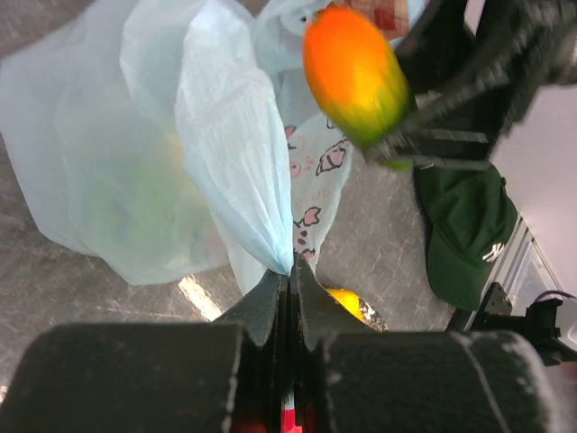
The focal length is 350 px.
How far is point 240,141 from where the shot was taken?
0.144m

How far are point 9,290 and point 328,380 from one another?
341 mm

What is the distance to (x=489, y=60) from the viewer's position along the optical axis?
0.185 meters

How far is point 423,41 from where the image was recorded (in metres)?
0.246

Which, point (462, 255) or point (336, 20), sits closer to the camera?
point (336, 20)

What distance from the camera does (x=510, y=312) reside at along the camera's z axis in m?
0.669

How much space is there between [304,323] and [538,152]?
781 millimetres

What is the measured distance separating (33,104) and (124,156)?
3.46 inches

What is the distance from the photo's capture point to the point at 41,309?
288 mm

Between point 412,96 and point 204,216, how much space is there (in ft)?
0.688

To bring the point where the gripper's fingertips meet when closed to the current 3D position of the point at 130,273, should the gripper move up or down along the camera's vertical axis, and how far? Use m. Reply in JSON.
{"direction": "down", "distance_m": 0.033}

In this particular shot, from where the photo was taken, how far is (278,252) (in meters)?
0.125

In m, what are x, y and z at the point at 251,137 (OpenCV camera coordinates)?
(-0.017, -0.033, 0.144)

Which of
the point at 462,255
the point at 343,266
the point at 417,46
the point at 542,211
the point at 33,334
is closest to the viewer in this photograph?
the point at 417,46

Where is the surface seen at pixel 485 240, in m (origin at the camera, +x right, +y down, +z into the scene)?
(0.299, 0.035, 0.546)

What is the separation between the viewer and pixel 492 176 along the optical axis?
0.549 metres

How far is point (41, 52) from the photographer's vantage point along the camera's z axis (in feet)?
1.034

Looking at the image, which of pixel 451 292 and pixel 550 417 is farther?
pixel 451 292

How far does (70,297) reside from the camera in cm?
30.1

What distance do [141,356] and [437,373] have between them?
0.027 metres

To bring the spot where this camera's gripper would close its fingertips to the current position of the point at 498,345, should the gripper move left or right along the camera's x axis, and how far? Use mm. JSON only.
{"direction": "right", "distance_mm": 21}

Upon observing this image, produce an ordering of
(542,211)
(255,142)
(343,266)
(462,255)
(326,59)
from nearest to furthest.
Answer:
(255,142) → (326,59) → (343,266) → (462,255) → (542,211)

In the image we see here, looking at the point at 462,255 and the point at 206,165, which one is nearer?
the point at 206,165

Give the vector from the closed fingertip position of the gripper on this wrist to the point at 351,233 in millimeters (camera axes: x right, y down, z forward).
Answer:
(82, 3, 344)

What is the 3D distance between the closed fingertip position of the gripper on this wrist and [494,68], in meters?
0.148

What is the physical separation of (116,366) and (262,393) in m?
0.028

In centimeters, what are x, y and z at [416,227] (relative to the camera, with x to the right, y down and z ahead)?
(19.9, 1.6, 57.4)
